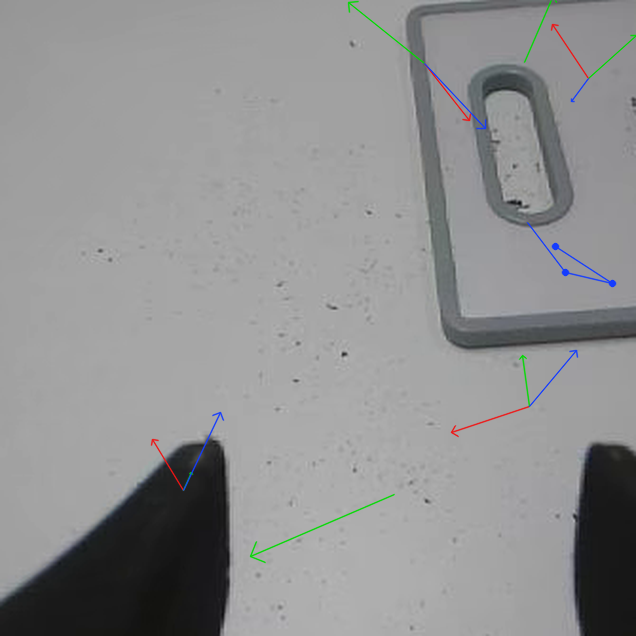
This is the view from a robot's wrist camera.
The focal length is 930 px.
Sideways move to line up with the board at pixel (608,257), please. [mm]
94 to the right
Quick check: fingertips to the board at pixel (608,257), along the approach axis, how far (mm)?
286
